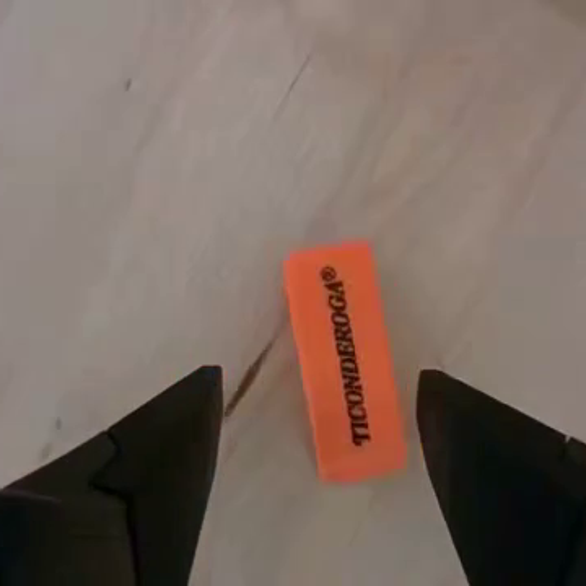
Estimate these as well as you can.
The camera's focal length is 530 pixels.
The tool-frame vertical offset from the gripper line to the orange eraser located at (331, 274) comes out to 1.7cm up.
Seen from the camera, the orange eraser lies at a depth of 12.7cm.
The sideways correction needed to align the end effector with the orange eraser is 0.5cm to the right.
